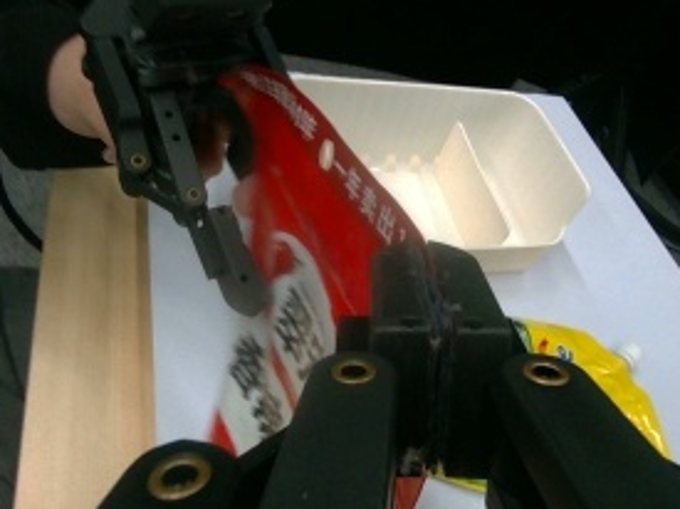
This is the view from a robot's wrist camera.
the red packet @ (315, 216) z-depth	16 cm.
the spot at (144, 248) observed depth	41 cm.
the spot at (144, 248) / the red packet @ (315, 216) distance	28 cm.
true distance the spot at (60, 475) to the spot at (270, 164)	25 cm.
